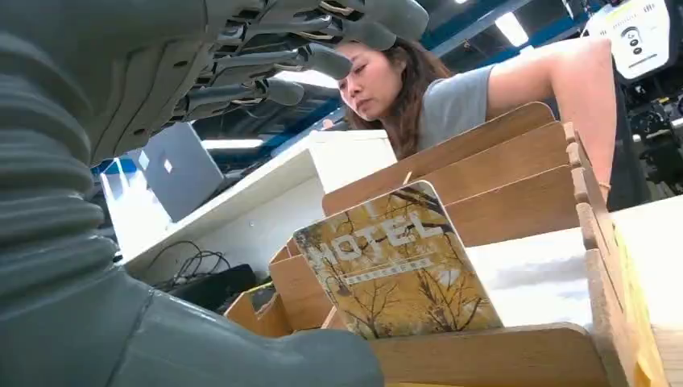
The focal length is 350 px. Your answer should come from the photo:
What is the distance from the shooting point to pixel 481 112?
60.5cm

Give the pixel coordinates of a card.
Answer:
[399,262]

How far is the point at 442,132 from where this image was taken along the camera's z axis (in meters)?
0.66

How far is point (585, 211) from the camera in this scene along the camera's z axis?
0.359 feet

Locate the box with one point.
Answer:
(515,162)

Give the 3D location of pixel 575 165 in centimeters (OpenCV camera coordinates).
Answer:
(8.7, -1.3, 13.2)

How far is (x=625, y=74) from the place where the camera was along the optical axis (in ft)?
4.37

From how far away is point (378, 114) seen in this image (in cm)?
73.4

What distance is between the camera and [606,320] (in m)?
0.08

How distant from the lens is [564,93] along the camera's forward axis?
1.682 ft

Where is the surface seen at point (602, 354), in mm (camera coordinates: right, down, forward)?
(55, 34, 75)

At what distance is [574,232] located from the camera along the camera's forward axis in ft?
0.43
